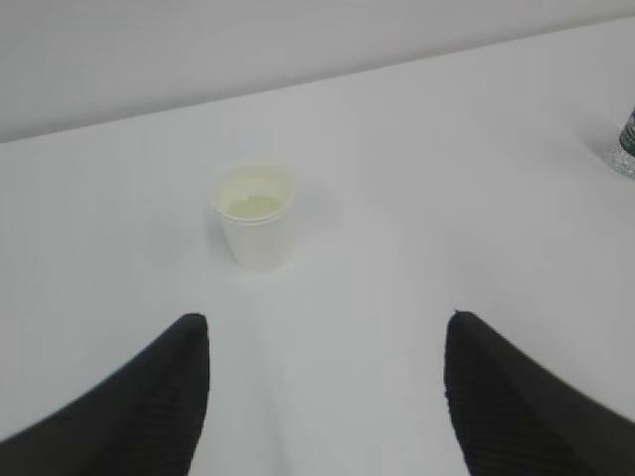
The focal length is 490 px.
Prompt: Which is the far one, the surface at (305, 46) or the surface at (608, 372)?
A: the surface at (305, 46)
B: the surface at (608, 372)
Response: A: the surface at (305, 46)

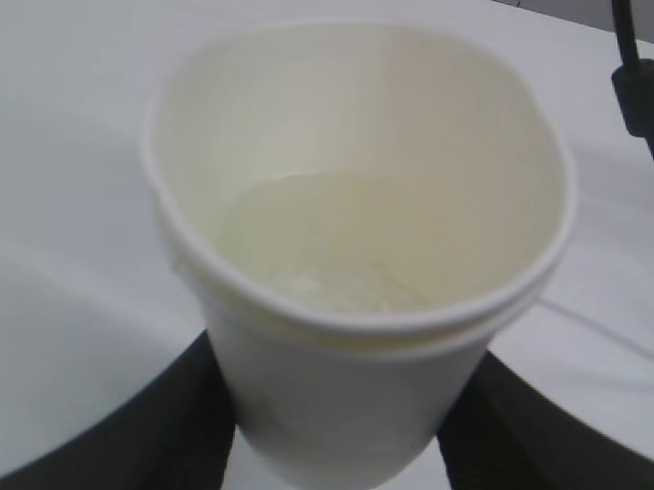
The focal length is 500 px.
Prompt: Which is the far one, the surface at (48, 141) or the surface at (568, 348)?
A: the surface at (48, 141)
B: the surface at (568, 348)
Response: A: the surface at (48, 141)

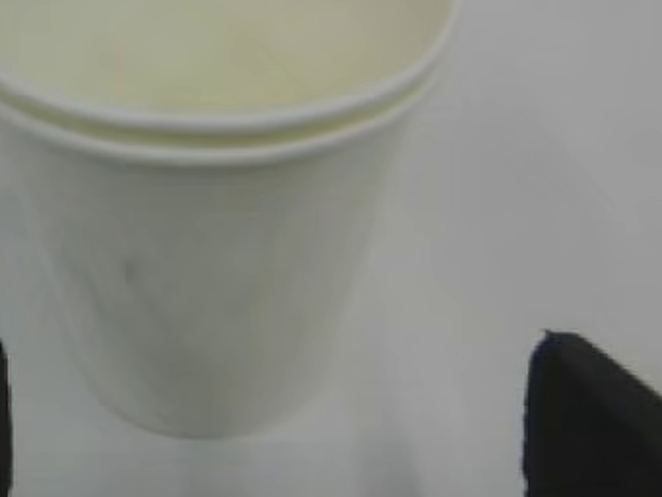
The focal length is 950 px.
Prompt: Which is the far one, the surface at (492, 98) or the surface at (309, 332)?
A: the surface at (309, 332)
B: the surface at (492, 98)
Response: B: the surface at (492, 98)

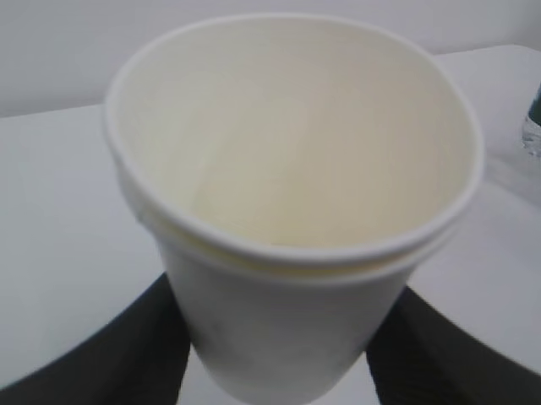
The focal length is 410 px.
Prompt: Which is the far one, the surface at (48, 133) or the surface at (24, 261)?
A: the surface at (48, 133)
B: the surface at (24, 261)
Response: A: the surface at (48, 133)

